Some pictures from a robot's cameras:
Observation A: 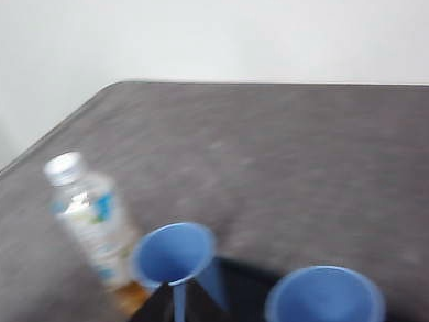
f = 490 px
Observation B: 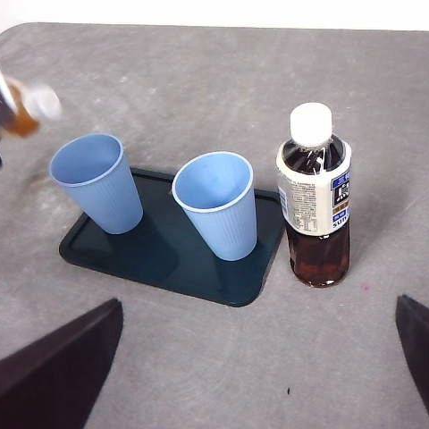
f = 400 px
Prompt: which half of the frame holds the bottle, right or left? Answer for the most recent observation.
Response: right

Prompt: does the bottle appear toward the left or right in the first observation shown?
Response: left

